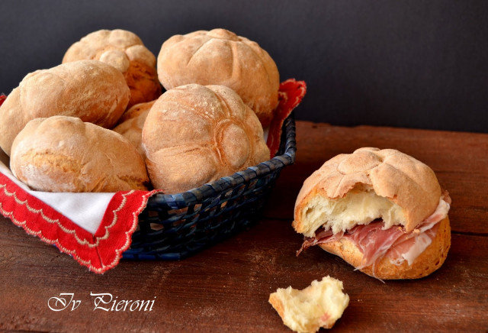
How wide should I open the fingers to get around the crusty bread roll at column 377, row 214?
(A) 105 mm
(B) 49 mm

(A) 105 mm

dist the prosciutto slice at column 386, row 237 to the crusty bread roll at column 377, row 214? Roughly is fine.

17 mm.

